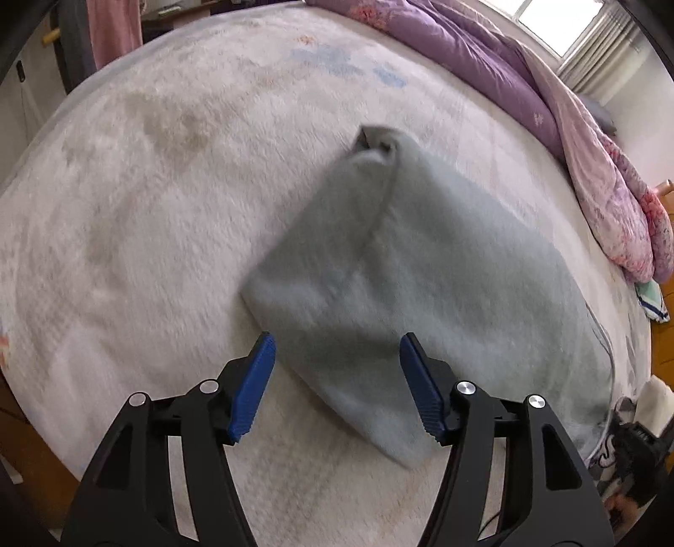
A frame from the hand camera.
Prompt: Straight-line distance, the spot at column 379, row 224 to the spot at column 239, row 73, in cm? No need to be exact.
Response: 26 centimetres

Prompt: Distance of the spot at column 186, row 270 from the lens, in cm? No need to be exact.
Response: 15 centimetres

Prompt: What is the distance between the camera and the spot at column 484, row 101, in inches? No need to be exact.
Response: 16 inches

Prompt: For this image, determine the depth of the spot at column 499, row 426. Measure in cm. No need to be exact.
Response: 6 centimetres

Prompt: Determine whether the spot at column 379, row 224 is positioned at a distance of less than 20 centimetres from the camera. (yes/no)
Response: yes

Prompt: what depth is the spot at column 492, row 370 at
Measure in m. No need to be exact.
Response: 0.14 metres

